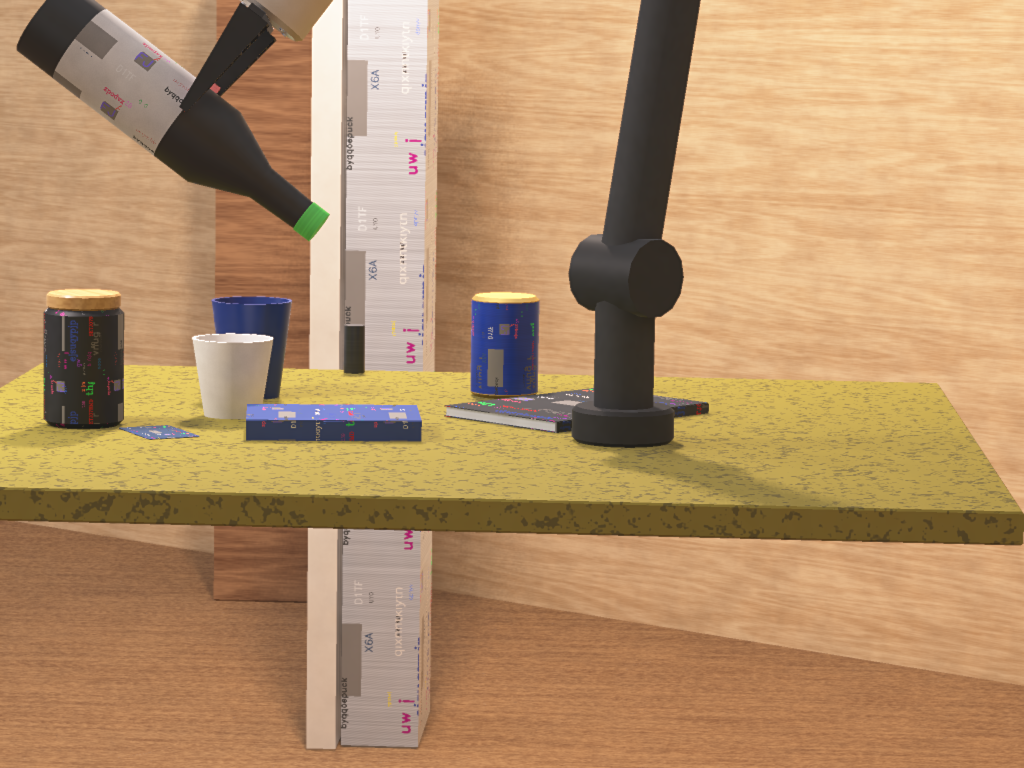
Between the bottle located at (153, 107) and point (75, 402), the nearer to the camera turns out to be the bottle located at (153, 107).
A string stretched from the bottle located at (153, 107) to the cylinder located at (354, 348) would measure 0.97 meters.
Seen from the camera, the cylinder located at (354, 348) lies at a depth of 3.69 meters.
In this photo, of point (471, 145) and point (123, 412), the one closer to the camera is point (123, 412).
